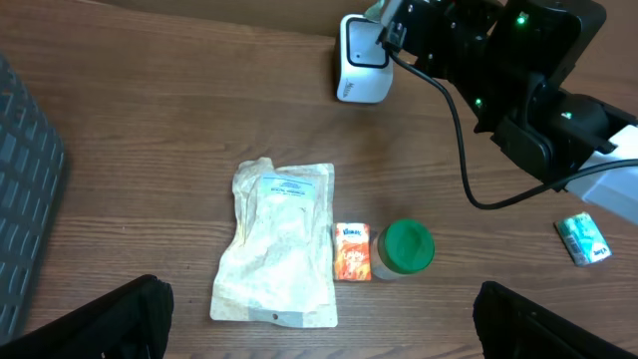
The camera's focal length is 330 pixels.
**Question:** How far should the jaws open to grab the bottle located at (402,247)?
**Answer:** 0.081 meters.

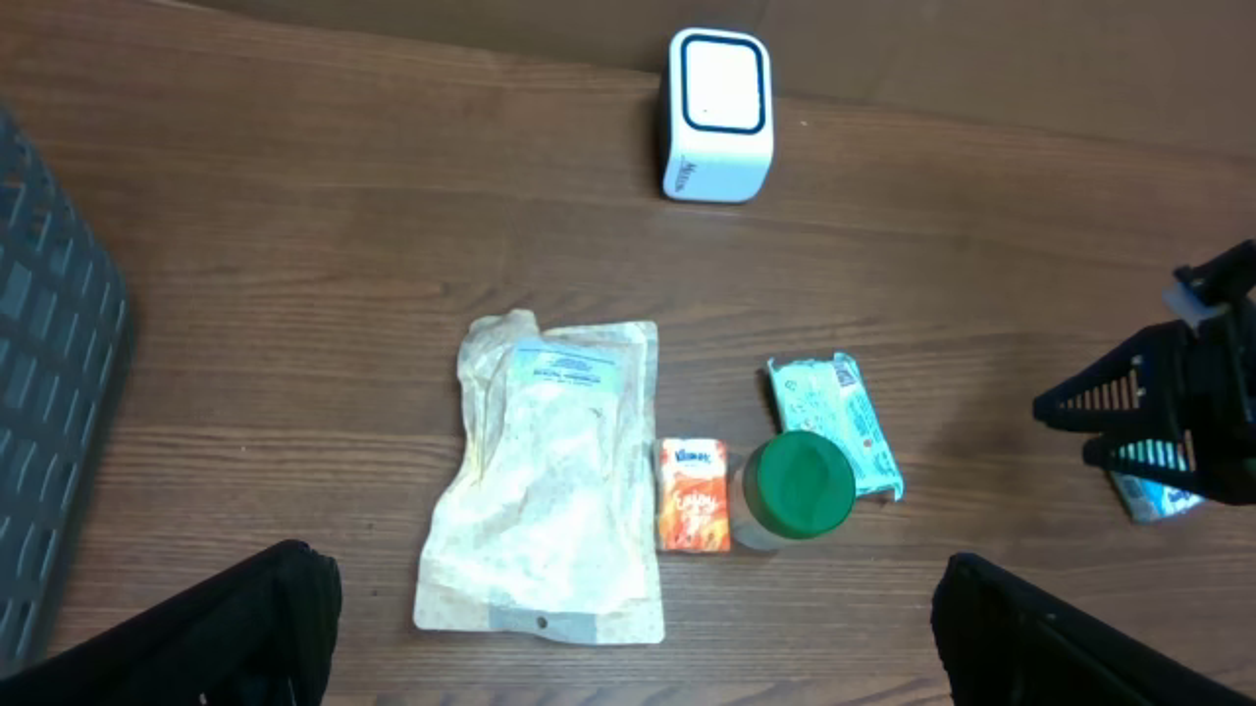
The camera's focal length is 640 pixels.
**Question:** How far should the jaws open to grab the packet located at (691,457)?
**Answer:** 0.047 meters.

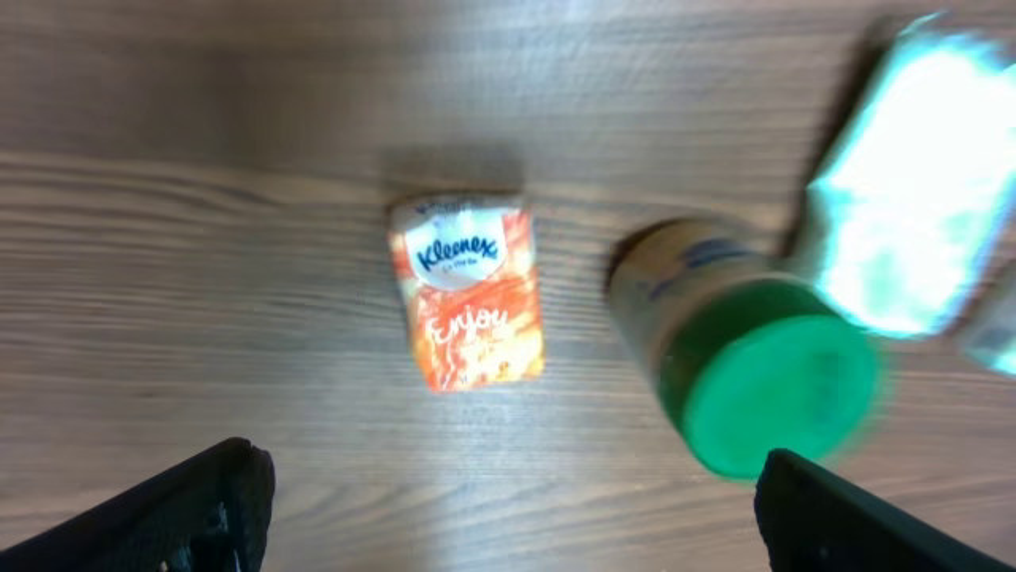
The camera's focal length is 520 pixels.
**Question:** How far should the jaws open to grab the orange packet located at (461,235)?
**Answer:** 0.050 meters.

